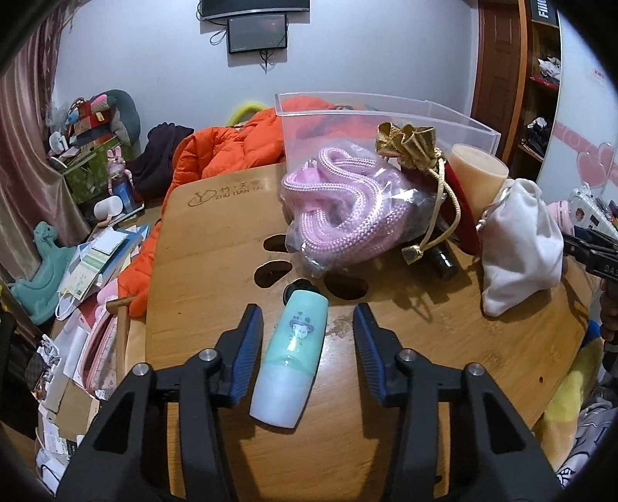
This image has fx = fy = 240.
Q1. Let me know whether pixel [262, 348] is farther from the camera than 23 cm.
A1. No

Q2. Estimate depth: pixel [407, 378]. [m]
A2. About 0.067 m

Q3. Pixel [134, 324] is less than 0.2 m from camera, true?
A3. No

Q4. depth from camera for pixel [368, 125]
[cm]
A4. About 18.0 cm

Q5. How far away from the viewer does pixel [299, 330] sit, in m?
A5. About 0.106 m

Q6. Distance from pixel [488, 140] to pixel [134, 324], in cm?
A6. About 50.7 cm

